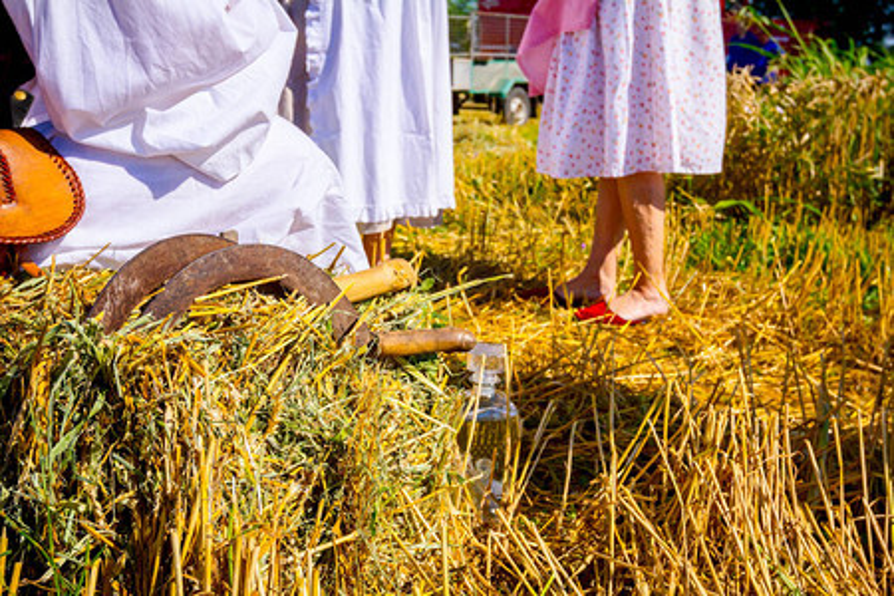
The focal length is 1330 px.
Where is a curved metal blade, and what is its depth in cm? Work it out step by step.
Pixel: (257, 271)
Edge pixels: (171, 277), (356, 310)
Span in the image = √((356 − 171)² + (310 − 277)²) = 188 px
Physical span ≈ 24.0 cm
Depth = focal length × physical span / span in the image = 1330 × 24.0 / 188 = 169.8 cm
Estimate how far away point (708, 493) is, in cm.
184.1
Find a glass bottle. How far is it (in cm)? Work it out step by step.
Pixel: (489, 426)
Edge pixels: (487, 344), (489, 519)
Span in the image = √((489 − 487)² + (519 − 344)²) = 175 px
Physical span ≈ 27.0 cm
Depth = focal length × physical span / span in the image = 1330 × 27.0 / 175 = 205.2 cm
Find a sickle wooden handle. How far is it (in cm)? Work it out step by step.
Pixel: (426, 342)
Edge pixels: (378, 344), (477, 340)
Span in the image = √((477 − 378)² + (344 − 340)²) = 99 px
Physical span ≈ 13.5 cm
Depth = focal length × physical span / span in the image = 1330 × 13.5 / 99 = 181.4 cm
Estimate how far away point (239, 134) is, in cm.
208.7
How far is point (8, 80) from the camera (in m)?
2.102
